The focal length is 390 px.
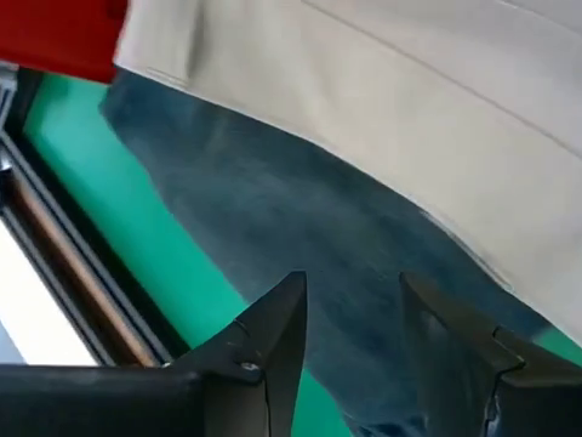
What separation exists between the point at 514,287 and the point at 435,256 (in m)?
0.031

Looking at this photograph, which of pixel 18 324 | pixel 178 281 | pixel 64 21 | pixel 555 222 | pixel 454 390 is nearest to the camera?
pixel 454 390

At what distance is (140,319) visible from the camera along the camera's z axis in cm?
30.3

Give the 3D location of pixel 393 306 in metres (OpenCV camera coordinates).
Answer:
(0.043, 0.037, 0.163)

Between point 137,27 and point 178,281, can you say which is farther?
point 178,281

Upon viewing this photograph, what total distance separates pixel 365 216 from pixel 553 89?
0.085 m

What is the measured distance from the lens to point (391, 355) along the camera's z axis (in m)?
0.162

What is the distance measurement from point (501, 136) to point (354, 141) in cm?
5.8

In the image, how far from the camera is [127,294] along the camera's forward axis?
12.27 inches

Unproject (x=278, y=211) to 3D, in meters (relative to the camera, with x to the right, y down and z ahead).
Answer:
(-0.006, -0.003, 0.184)

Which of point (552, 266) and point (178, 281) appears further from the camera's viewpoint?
point (178, 281)

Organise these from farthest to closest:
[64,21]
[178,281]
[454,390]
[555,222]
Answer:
[178,281]
[64,21]
[555,222]
[454,390]

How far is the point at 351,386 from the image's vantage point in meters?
0.168

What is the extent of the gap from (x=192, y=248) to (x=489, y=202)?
0.679ft

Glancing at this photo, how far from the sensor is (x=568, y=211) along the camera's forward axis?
140mm

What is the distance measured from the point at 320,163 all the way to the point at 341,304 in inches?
2.47

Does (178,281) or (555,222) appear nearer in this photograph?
(555,222)

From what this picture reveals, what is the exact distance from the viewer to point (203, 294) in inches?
11.34

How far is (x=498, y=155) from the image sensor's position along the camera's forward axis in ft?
0.490

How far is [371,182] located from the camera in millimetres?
170

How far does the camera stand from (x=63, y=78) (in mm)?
353

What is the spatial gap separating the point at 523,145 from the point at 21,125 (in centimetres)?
42.6

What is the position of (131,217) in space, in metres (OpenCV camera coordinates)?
(-0.128, 0.000, 0.319)
